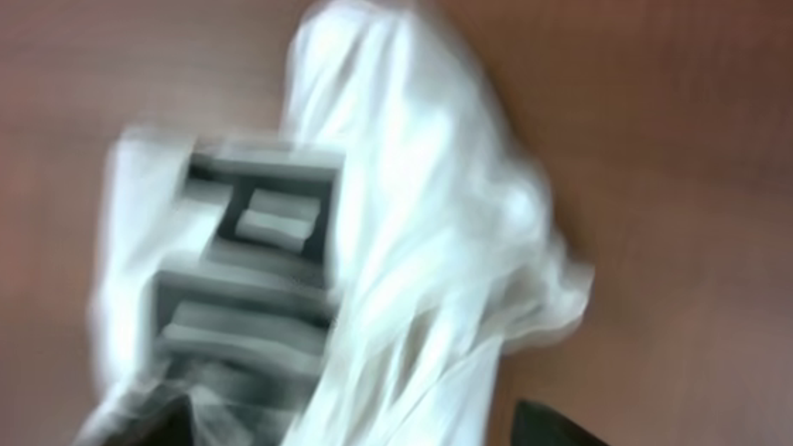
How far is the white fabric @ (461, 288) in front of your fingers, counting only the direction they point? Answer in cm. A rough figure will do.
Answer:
8 centimeters in the pointing direction.
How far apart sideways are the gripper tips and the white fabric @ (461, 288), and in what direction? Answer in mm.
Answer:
That's 36 millimeters to the right.
